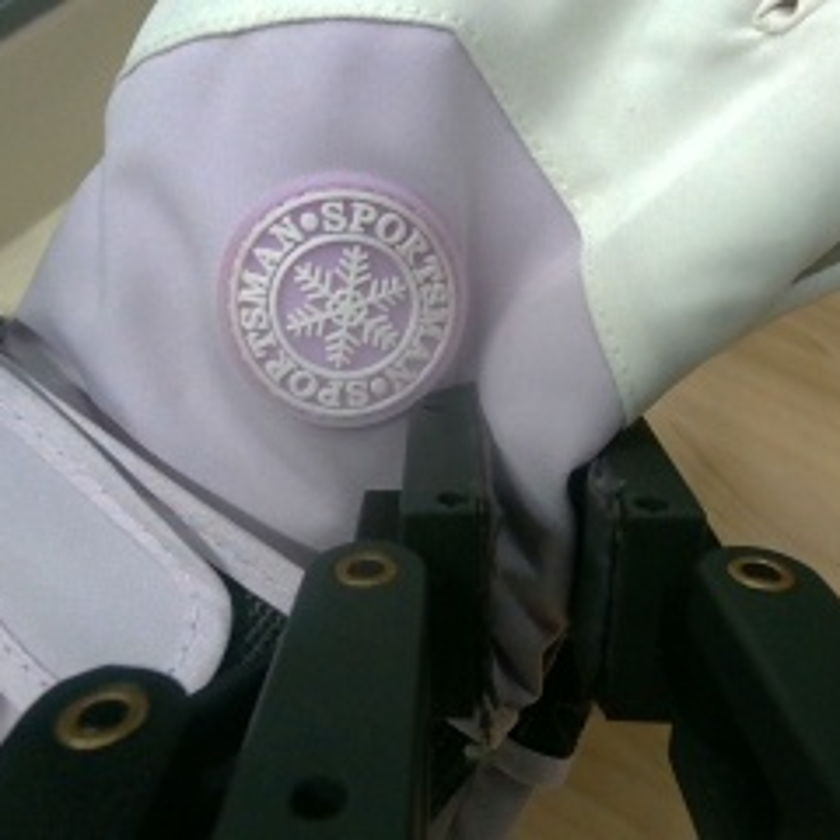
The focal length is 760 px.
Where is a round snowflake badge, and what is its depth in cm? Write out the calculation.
Pixel: (344, 320)
Opposite edges: (287, 197), (403, 409)
Size in the image = √((403 − 287)² + (409 − 197)²) = 242 px
Physical size ≈ 2.7 cm
Distance from the camera = focal length × physical size / size in the image = 760 × 2.7 / 242 = 8.5 cm
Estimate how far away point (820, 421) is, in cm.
25.2
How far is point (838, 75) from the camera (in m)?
0.083
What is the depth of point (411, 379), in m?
0.091
